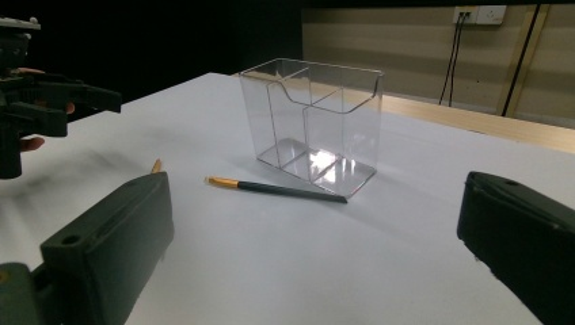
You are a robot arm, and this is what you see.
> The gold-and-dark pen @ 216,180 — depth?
roughly 0.305 meters
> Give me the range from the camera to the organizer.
roughly 0.234 meters
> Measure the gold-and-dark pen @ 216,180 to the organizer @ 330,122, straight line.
roughly 0.138 meters
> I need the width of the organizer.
roughly 0.133 meters
